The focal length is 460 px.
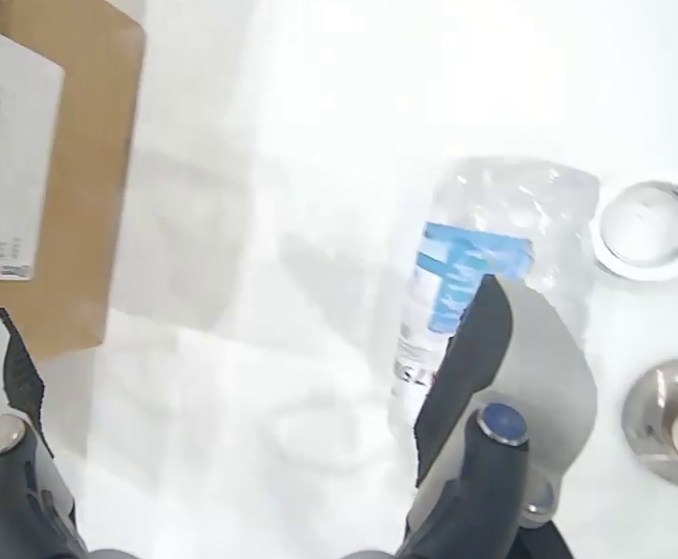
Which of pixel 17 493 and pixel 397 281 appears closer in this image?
pixel 17 493

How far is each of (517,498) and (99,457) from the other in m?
0.352

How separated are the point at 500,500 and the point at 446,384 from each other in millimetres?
26

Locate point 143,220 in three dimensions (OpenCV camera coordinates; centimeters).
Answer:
(-14.0, -3.8, 31.7)

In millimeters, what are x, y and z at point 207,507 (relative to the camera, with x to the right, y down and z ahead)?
(-88, 156, 307)

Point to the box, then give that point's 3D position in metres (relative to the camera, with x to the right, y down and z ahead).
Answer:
(23, 158), at (-0.177, -0.066, 0.235)

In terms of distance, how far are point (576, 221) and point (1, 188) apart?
0.277 m

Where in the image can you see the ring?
(656,229)

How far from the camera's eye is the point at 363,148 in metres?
0.266

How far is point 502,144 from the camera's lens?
244 millimetres

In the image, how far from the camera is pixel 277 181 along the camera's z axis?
11.15 inches

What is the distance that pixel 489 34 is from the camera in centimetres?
24.4

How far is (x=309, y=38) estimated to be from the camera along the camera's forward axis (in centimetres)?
27.3

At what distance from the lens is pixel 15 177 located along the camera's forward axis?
0.233 metres

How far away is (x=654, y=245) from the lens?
0.741ft

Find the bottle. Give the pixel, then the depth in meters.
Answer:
(504, 219), 0.190 meters

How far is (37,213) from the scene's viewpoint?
0.827 feet

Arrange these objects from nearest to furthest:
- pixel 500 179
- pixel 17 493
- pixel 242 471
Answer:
pixel 17 493 → pixel 500 179 → pixel 242 471

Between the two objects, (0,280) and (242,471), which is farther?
(242,471)

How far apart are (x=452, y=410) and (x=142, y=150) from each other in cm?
29.9
